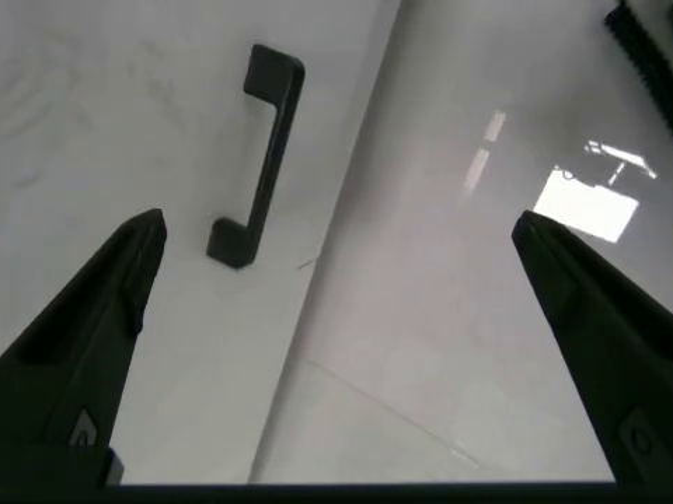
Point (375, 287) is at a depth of 0.676 m.
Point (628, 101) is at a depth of 0.499 m.
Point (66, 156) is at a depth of 0.203 m.
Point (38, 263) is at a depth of 0.210 m.
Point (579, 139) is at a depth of 0.525 m.
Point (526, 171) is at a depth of 0.555 m.
